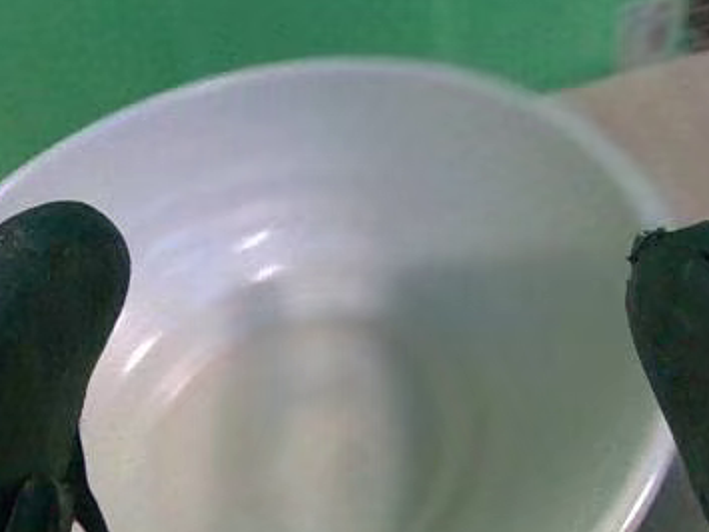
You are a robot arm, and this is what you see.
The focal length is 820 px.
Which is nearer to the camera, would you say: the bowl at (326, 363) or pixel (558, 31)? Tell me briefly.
the bowl at (326, 363)
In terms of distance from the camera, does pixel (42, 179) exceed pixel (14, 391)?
yes
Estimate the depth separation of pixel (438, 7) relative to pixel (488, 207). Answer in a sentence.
That's about 7.3 centimeters.
